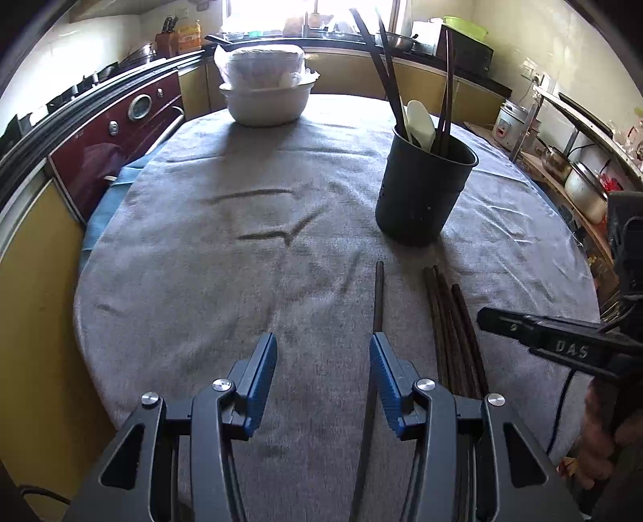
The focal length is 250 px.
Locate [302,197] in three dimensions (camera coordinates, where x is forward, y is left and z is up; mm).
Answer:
(267, 22, 88)

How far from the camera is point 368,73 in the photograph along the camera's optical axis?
0.858 metres

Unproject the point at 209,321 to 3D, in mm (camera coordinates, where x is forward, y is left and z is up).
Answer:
(178, 88, -35)

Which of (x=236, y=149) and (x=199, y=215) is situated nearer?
(x=199, y=215)

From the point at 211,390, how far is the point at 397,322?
153 mm

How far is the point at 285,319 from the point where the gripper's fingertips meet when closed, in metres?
0.060

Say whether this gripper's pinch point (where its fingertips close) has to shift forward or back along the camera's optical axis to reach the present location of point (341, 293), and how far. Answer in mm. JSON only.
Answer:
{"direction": "forward", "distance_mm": 70}

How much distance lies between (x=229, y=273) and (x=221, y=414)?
154 millimetres

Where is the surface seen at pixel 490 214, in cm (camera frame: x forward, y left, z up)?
(29.0, -24.5, 8.9)

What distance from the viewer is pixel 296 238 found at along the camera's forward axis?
0.759 ft

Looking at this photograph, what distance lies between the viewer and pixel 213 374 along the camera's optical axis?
0.509 ft

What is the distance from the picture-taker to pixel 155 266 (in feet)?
0.663

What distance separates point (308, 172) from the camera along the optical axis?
298 mm

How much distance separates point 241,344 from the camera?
17.0 cm

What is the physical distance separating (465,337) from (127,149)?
60.7 cm

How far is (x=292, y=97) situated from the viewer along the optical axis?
343 mm

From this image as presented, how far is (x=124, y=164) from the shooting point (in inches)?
12.81

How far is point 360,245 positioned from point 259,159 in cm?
20.2

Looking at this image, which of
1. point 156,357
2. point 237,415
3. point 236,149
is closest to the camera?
point 237,415

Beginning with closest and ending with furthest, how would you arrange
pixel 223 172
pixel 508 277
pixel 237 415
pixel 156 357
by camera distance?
pixel 237 415, pixel 156 357, pixel 508 277, pixel 223 172

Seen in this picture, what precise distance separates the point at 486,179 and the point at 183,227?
19.06 inches

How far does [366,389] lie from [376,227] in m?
0.159

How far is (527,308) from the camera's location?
203 millimetres

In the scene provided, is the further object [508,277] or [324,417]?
[508,277]

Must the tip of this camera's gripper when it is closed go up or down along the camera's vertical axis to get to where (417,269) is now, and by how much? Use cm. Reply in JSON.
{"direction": "up", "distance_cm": 4.1}

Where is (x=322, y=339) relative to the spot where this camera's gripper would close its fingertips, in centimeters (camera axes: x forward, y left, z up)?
(4.7, -0.1, -1.2)

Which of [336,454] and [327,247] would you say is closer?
[336,454]
